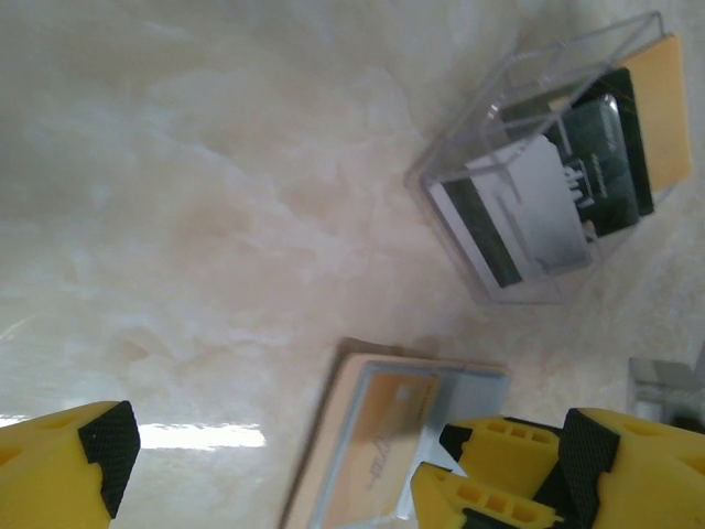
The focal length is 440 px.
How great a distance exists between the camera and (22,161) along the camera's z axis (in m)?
0.123

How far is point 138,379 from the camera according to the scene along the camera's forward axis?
15.7cm

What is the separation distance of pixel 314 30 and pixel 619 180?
0.167 m

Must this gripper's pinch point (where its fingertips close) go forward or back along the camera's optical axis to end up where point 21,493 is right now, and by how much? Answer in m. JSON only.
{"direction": "back", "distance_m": 0.031}

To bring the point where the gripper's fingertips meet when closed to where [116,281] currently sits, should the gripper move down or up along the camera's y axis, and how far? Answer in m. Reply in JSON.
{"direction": "up", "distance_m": 0.030}

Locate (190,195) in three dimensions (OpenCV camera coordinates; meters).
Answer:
(-0.055, -0.026, 0.152)

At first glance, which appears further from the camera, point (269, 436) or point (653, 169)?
point (653, 169)

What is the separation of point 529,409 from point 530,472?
0.125m

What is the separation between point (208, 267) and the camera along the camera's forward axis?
0.532ft

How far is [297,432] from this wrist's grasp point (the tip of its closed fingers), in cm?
12.3

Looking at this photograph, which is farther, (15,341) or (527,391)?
(527,391)

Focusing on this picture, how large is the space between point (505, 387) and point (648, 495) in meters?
0.245

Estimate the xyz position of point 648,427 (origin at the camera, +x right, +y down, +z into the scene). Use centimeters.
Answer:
(5.7, 3.0, 8.0)

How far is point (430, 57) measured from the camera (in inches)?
7.87

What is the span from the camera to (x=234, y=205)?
0.533ft

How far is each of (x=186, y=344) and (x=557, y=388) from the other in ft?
1.047

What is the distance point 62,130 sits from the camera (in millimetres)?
127

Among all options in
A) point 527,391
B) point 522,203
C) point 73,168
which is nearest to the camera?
point 73,168

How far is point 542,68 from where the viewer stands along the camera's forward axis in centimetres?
20.7

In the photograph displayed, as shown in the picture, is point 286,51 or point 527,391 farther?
point 527,391

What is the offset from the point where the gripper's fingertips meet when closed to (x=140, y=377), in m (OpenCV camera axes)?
(-0.075, 0.006, 0.063)

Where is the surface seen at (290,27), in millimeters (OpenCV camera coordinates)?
(-20, -89, 159)

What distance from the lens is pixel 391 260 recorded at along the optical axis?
216 millimetres

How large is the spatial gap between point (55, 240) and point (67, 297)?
18mm

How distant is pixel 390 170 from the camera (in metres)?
0.202

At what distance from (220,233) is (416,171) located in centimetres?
10.0

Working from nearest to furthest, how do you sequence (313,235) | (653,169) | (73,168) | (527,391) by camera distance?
(73,168), (313,235), (653,169), (527,391)
